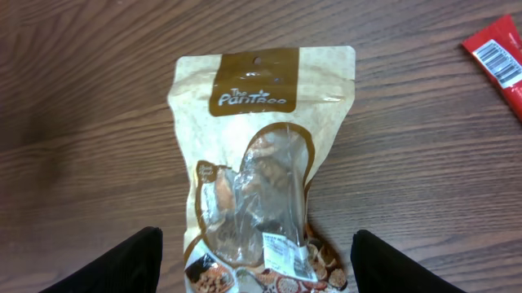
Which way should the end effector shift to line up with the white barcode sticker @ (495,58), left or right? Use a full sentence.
With the gripper as reference, the white barcode sticker @ (495,58) sits to the right.
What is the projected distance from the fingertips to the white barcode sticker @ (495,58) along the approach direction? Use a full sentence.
In the pointing direction, the distance still to close between the jaws and the white barcode sticker @ (495,58) is 119 mm.
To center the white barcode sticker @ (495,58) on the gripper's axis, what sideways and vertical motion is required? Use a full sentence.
Aligning the claw with the white barcode sticker @ (495,58) in gripper coordinates takes 162 mm right and 51 mm up.
